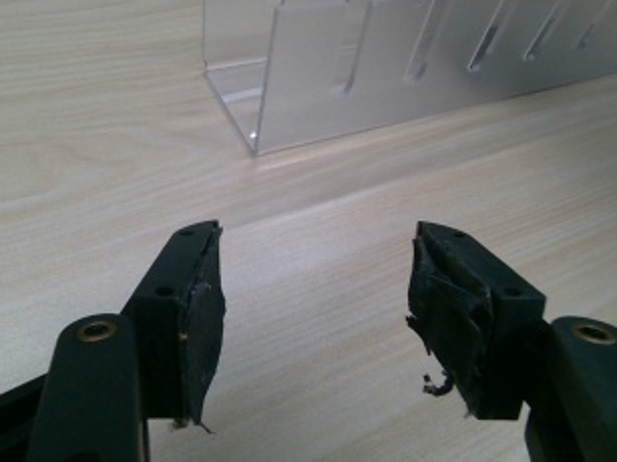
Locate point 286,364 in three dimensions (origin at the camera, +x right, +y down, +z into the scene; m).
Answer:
(-0.008, 0.045, 0.145)

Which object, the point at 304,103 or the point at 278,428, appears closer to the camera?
the point at 278,428

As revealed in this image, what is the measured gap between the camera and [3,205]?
0.513 feet

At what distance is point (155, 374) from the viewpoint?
0.240 ft

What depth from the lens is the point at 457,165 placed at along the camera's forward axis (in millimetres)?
219

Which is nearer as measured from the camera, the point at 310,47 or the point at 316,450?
the point at 316,450

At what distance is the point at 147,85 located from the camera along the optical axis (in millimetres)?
209

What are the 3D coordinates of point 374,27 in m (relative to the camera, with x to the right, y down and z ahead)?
(0.024, -0.075, 0.162)

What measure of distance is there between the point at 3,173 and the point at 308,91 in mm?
125

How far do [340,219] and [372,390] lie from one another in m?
0.070

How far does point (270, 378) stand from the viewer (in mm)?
141

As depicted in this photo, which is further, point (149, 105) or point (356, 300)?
point (149, 105)

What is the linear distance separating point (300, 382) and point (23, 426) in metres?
0.093

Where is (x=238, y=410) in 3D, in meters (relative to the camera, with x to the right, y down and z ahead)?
(-0.022, 0.056, 0.133)

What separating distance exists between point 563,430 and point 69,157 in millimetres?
185

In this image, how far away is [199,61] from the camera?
0.746 ft

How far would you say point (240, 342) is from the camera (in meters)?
0.146

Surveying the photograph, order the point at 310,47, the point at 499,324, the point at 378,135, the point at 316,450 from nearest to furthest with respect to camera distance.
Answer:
the point at 499,324, the point at 316,450, the point at 310,47, the point at 378,135

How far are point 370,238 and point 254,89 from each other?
0.098m

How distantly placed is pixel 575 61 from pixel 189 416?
28.3 centimetres

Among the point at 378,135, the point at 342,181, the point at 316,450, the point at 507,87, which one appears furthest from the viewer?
the point at 507,87

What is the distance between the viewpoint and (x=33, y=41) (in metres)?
0.212

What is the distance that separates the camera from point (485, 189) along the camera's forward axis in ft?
0.698
